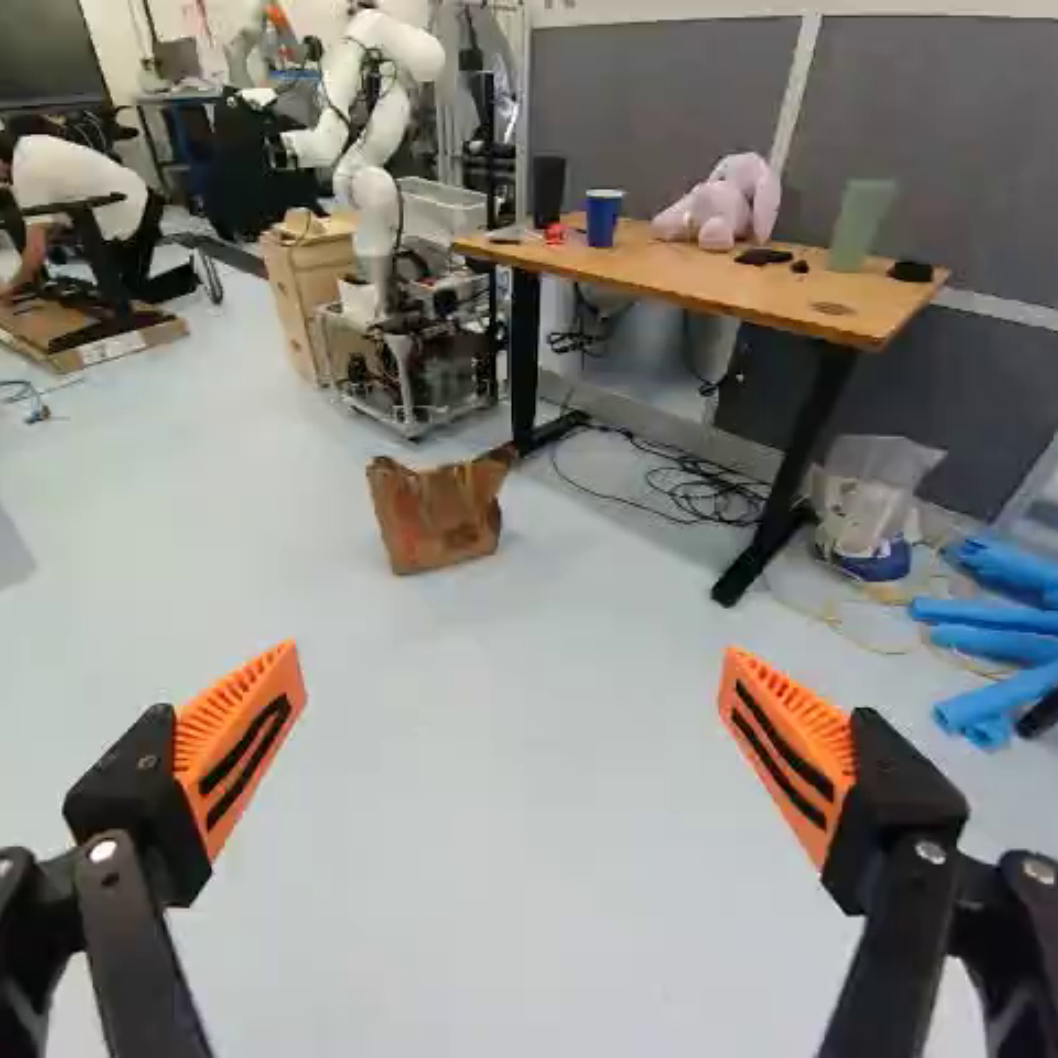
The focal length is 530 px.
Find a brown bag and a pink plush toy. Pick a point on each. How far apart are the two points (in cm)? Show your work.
Brown bag: at (437, 516), depth ≈ 134.1 cm
Pink plush toy: at (726, 208), depth ≈ 126.5 cm
Gap across the image ≈ 102.6 cm
Depth gap = 134.1 - 126.5 = 7.6 cm
Straight-line distance = √(gap across the image² + depth gap²) = √(102.6² + 7.6²) = 102.9 cm
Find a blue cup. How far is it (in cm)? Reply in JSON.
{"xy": [605, 203], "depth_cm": 123.7}
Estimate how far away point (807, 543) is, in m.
1.50
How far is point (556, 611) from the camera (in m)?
1.31
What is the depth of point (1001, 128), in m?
1.02
